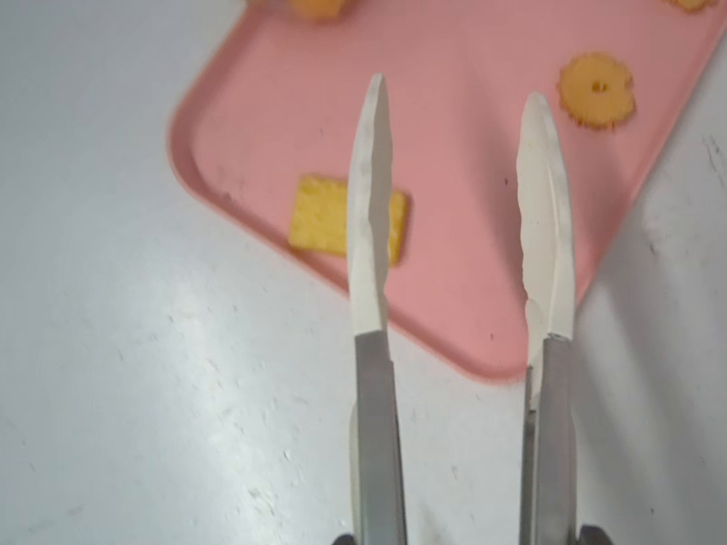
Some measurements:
Which has more distance from the camera: pixel (563, 325) or pixel (14, 391)? Tell me briefly. Of pixel (14, 391) and pixel (563, 325), the camera is farther from pixel (14, 391).
What's the length of the vector from pixel (22, 389) to pixel (57, 375), in cm? Tell me briefly. The actual distance between pixel (22, 389) and pixel (57, 375) is close to 1.7 cm.
Could you estimate how far pixel (207, 366) is from the camera, in cm? Tell me briefly. The camera sees pixel (207, 366) at a depth of 24.9 cm.
What's the depth to pixel (57, 375), in cm? Tell me briefly. Pixel (57, 375) appears at a camera distance of 25.6 cm.
How far back from the lens is pixel (22, 389), in cm? Tell me briefly. The camera sees pixel (22, 389) at a depth of 25.7 cm.
Say the depth of pixel (595, 313). Use cm. Tell me briefly. Looking through the camera, pixel (595, 313) is about 23.2 cm away.
